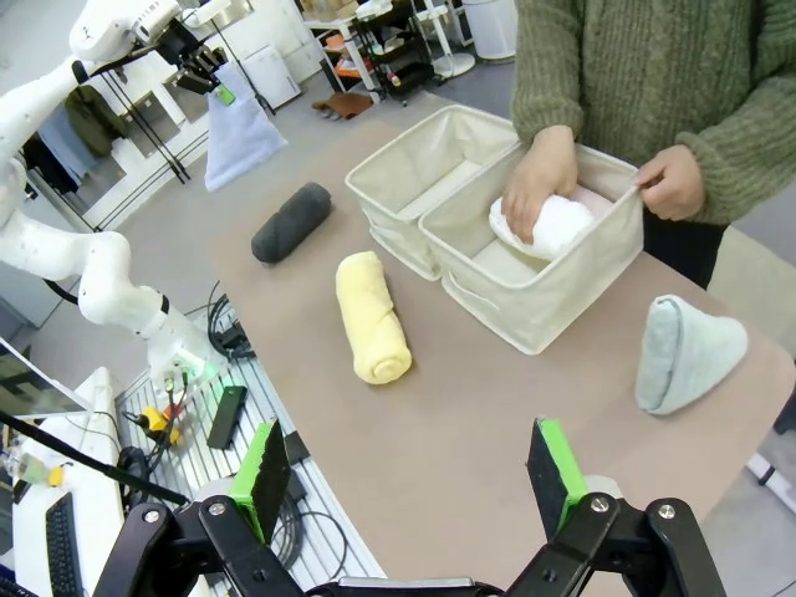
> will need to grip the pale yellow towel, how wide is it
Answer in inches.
3.0 inches
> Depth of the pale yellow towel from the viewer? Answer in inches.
24.7 inches
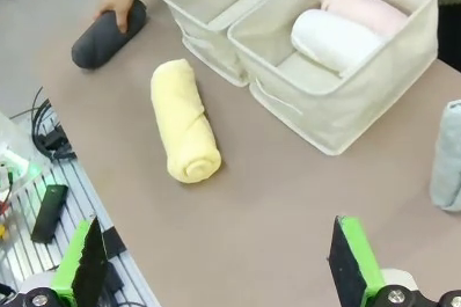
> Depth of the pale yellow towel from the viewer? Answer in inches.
24.6 inches
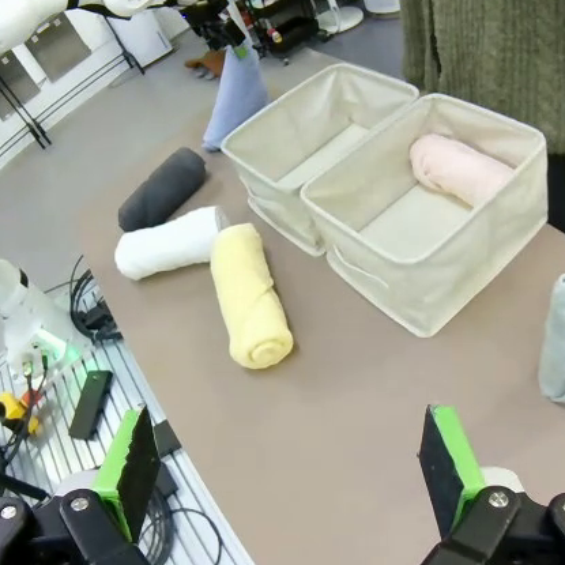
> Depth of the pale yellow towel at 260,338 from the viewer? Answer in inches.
24.7 inches
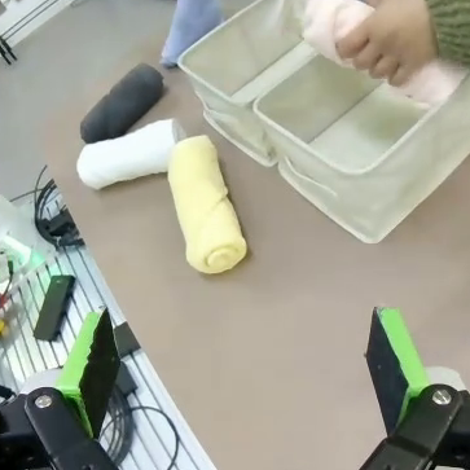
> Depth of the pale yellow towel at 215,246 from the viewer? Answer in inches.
24.7 inches
